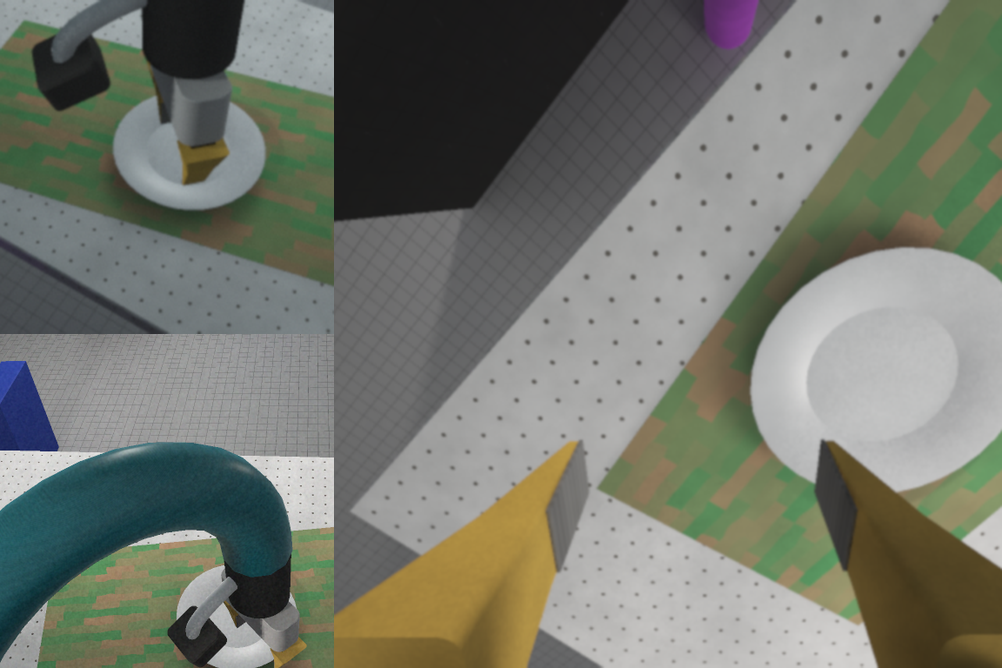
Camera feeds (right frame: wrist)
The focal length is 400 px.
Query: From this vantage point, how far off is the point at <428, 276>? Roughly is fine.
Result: About 100 cm
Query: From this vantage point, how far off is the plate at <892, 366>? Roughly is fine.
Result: About 26 cm
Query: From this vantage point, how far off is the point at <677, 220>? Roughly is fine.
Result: About 25 cm
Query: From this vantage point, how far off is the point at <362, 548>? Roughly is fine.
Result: About 134 cm
